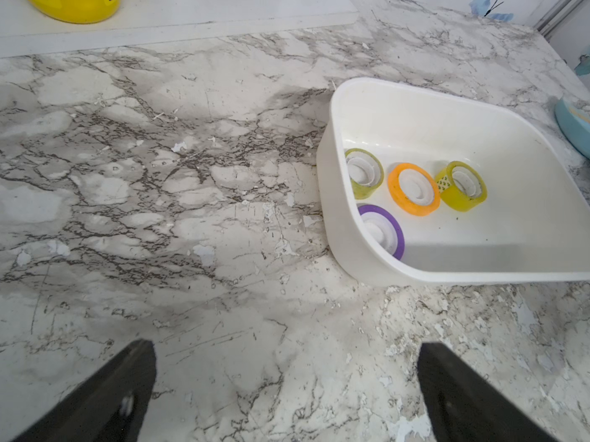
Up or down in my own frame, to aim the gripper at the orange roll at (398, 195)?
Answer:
In the gripper's frame, pointing straight at the orange roll at (398, 195) requires the gripper to move down.
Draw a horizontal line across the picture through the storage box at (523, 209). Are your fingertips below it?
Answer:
Yes.
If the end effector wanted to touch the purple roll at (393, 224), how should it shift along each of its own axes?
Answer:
You'd move 94 mm to the right, 45 mm down and 147 mm forward.
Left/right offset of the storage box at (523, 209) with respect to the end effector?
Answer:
I'd say 241 mm to the right.
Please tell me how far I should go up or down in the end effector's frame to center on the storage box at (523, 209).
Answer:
For the arm to point straight at the storage box at (523, 209), its up/down shift in the end effector's frame is 52 mm down.
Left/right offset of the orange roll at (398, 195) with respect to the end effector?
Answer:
I'd say 105 mm to the right.
